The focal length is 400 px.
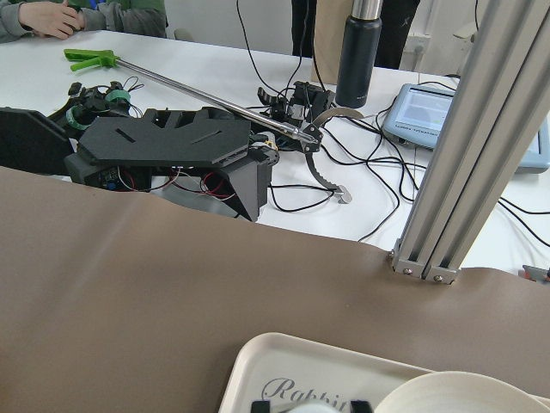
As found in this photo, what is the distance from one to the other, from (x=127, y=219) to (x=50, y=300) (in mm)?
125

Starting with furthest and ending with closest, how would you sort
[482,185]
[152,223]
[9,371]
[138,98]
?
[138,98], [152,223], [9,371], [482,185]

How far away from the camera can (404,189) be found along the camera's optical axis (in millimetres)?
694

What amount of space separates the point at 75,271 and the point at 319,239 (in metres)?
0.277

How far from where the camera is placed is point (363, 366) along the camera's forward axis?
14.36 inches

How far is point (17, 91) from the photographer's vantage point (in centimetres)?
90.8

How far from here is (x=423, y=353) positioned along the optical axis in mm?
377

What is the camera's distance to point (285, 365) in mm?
367

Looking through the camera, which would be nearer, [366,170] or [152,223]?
[152,223]

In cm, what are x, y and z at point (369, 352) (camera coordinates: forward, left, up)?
(37.7, -8.9, -14.0)

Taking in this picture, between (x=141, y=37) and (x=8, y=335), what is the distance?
0.963m

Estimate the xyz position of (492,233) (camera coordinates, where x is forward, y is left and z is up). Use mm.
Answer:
(624, -341, -45)

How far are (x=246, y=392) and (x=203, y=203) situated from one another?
35.5cm

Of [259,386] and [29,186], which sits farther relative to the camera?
[29,186]

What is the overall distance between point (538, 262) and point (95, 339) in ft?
1.954

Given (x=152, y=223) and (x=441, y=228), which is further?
(x=152, y=223)

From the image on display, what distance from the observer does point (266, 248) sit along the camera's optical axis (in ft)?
1.525

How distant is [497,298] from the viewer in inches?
16.49

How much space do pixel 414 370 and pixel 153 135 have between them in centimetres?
45.2

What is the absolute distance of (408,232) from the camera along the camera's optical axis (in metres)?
0.401

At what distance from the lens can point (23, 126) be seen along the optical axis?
59.0 cm

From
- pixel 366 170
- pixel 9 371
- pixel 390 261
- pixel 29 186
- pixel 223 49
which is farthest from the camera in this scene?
pixel 223 49

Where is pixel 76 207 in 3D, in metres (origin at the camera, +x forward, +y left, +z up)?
(0.507, 0.255, -0.003)
